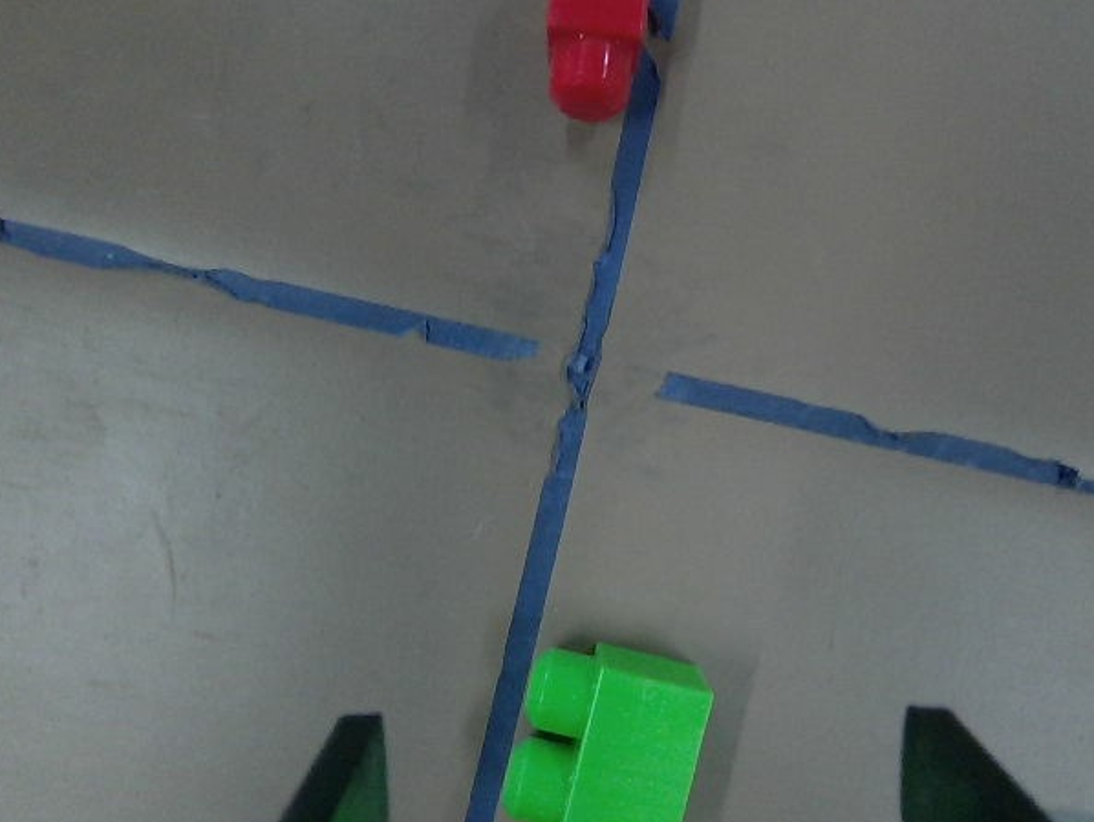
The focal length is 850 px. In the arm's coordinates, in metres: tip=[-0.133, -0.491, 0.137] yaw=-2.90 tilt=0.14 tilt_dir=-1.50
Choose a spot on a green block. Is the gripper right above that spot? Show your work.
Green block: pixel (619, 713)
Spot straight below the gripper: (601, 598)
Offset right in the image ≈ 0.003 m
Offset up in the image ≈ -0.031 m
Image right, in the arm's axes = (cos(yaw), sin(yaw)) = (cos(-2.90), sin(-2.90)) = (-0.971, -0.239)
Image up, in the arm's axes = (-sin(yaw), cos(yaw)) = (0.239, -0.971)
Move = offset right * image right + offset up * image up = 0.003 * (-0.971, -0.239) + (-0.031) * (0.239, -0.971) = (-0.010, 0.029) m
New position = tip + move = (-0.133, -0.491) + (-0.010, 0.029) = (-0.143, -0.462) m
Distance to move = sqrt((-0.010)^2 + 0.029^2) = 0.031 m
Lined up (within 0.02 m)? 0.031 >= 0.02, so no
